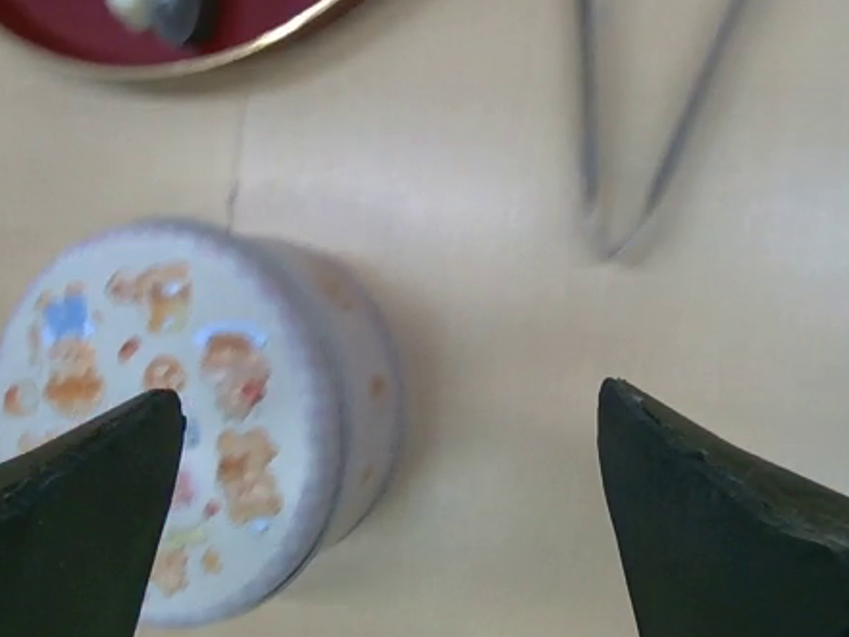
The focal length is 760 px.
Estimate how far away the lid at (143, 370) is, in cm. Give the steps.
Physical span ≈ 13.0 cm
Opposite edges: (49, 267), (310, 552)
Span in pixels = √((310 − 49)² + (552 − 267)²) = 386 px
Distance = focal length × physical span ÷ span in pixels = 760 × 13.0 ÷ 386 = 25.6 cm
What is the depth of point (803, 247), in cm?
24.5
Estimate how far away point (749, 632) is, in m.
0.082
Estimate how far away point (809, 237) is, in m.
0.244
